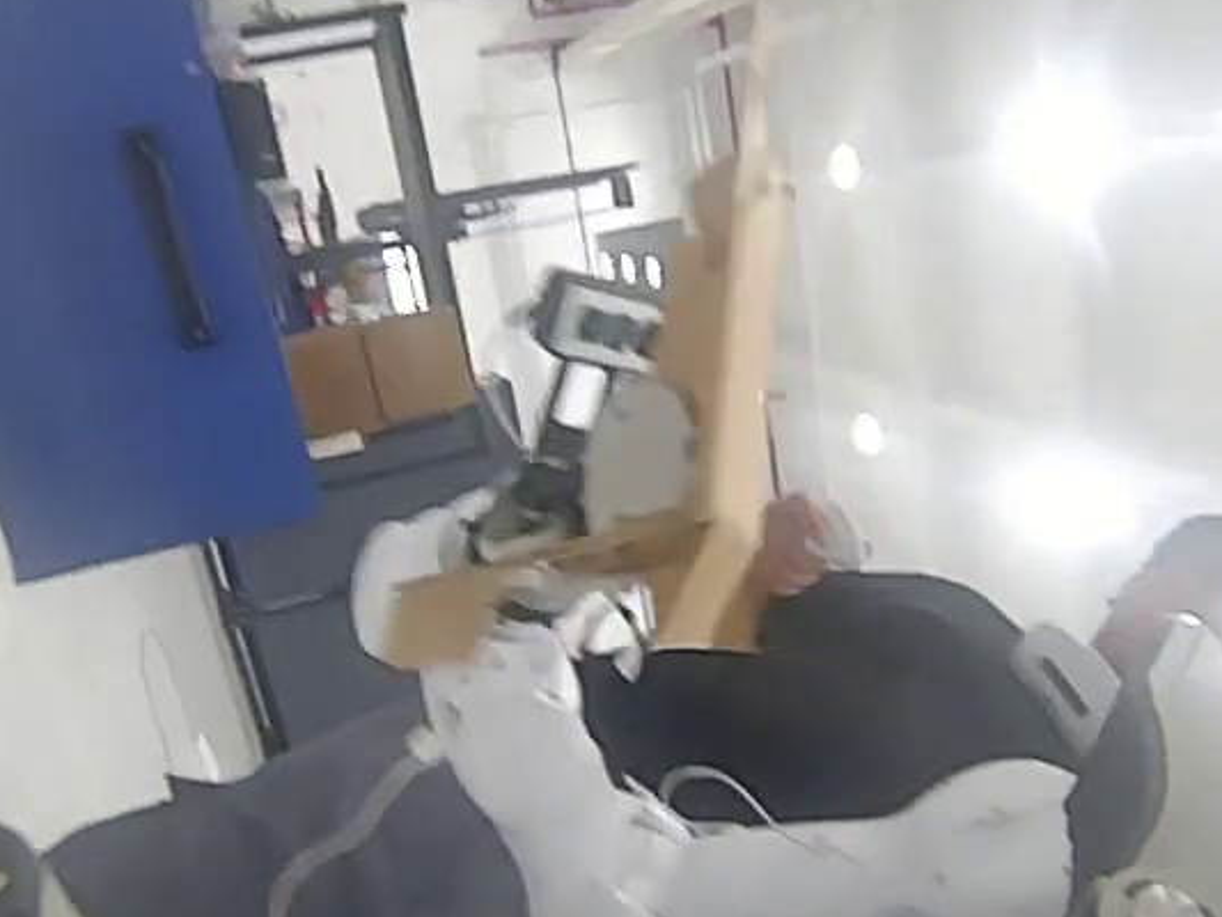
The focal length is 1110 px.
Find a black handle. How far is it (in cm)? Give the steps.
Pixel: (136, 147)
Opposite edges: (140, 130), (200, 347)
Apparent span = √((200 − 140)² + (347 − 130)²) = 225 px
Actual span ≈ 13.6 cm
Depth = focal length × actual span / apparent span = 1110 × 13.6 / 225 = 67.1 cm
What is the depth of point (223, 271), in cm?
72.2
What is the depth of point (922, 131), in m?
6.887
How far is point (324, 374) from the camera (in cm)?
91.6
